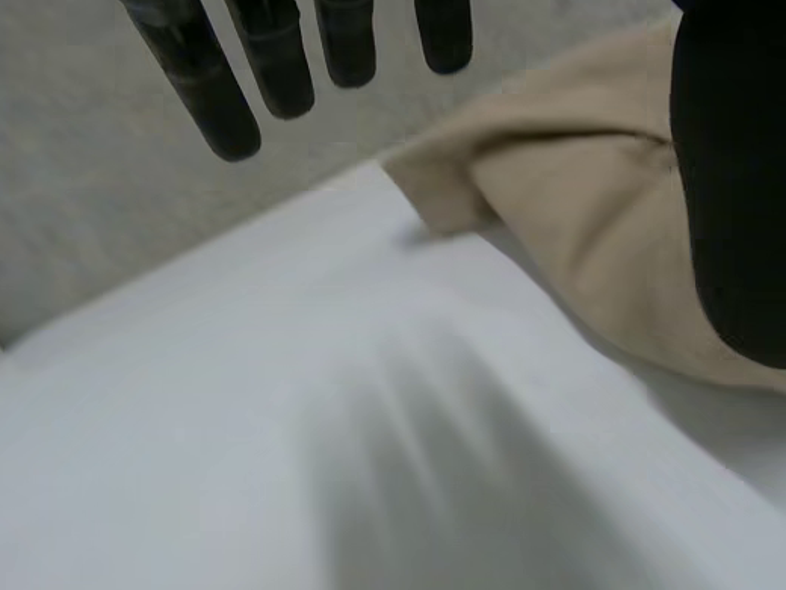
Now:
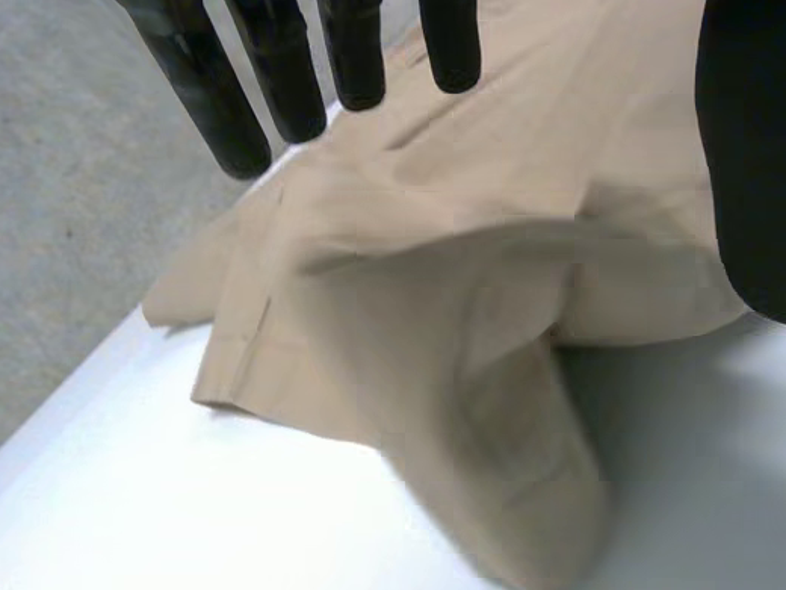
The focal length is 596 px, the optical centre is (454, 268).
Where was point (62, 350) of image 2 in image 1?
[205, 220]
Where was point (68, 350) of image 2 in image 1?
[210, 222]
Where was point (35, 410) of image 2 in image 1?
[165, 263]
